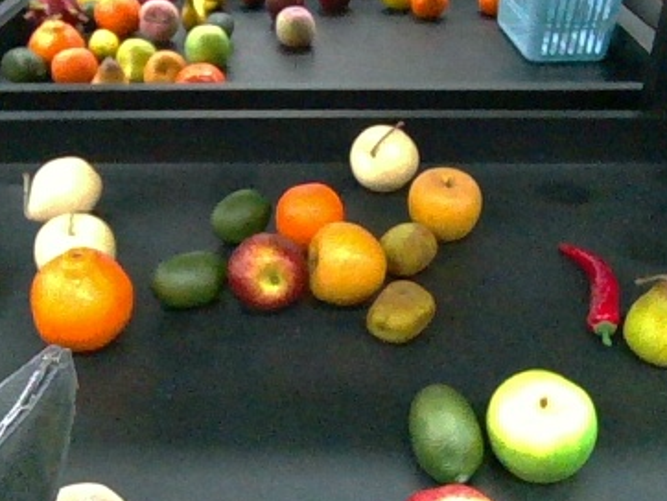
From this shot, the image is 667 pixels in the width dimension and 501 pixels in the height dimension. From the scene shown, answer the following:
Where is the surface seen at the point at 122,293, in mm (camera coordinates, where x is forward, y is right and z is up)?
(711, -206, -42)

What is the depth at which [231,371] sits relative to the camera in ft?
2.262

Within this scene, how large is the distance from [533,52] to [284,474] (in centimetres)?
109.4

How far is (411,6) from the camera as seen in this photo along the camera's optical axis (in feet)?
5.687

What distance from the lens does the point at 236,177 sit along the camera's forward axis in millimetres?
1021

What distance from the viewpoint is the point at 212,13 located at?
5.741 ft

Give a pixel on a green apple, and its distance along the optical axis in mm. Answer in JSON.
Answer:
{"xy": [540, 424], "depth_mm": 572}

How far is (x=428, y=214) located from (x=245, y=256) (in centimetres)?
22.9

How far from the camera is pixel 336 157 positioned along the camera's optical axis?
3.501 feet

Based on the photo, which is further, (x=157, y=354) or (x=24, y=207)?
(x=24, y=207)

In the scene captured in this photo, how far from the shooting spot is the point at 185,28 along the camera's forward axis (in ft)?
5.436

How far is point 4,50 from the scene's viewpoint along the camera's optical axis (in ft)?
4.894

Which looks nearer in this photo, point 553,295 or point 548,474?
point 548,474

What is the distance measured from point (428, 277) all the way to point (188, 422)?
309 millimetres

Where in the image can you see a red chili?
(599, 288)

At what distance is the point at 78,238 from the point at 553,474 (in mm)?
524

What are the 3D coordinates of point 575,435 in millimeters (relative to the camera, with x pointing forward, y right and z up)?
(558, 180, -137)

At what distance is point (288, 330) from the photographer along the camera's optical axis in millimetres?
736

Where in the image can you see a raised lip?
(271, 137)

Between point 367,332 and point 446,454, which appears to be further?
point 367,332

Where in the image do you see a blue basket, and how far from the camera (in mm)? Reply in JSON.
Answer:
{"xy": [564, 0], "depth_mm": 1364}
